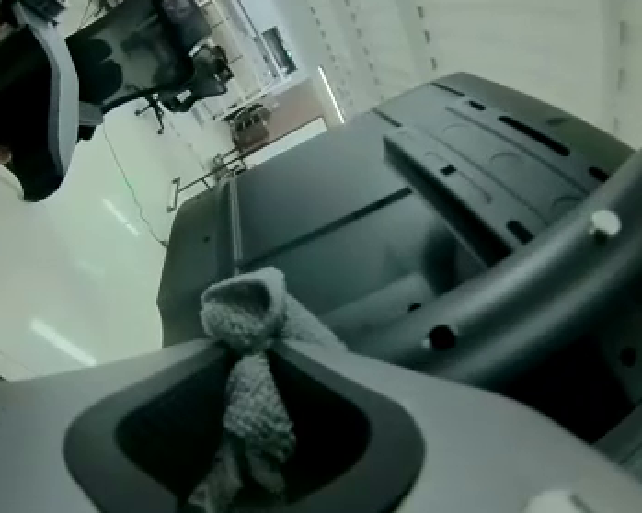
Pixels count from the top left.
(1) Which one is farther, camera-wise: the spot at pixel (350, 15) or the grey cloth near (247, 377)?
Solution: Probably the spot at pixel (350, 15).
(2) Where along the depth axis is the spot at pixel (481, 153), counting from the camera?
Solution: 9.0 in or so.
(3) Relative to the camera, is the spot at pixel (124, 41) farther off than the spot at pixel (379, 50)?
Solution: no
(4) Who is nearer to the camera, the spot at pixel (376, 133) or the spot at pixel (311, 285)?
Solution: I'd say the spot at pixel (311, 285).
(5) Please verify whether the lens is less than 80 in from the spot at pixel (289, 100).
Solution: no
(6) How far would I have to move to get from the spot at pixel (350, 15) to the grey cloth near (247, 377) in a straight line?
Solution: I'd say 172.9 in.
